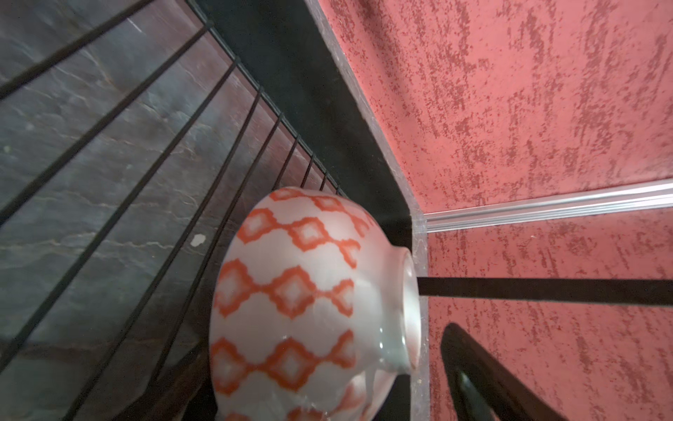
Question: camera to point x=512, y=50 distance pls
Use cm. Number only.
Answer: 29.3

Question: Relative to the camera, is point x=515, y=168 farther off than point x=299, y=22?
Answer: Yes.

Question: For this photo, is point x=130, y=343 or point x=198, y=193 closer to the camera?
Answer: point x=130, y=343

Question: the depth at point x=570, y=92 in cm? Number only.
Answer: 31.8

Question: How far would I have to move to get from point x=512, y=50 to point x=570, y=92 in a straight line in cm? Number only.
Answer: 10.8

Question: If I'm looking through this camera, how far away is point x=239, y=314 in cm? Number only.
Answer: 7.3

